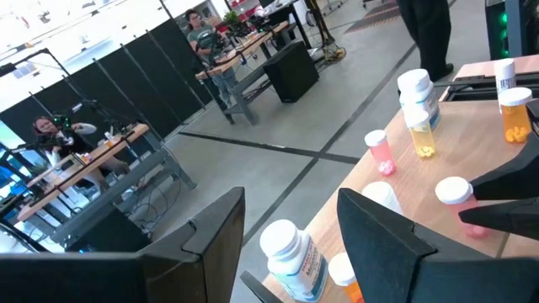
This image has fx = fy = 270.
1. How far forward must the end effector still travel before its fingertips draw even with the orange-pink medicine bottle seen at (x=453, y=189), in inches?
Approximately 5 inches
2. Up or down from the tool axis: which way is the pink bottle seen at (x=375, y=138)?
Down
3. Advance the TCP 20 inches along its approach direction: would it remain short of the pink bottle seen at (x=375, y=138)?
No
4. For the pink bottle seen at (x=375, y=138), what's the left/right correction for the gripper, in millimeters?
124 millimeters right
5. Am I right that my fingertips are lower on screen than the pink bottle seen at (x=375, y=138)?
Yes
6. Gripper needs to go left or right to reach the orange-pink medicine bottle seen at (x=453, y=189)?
Right
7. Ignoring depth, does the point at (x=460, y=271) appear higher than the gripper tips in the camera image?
No
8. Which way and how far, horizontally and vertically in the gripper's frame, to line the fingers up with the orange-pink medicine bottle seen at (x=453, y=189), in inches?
6 inches right / 2 inches down
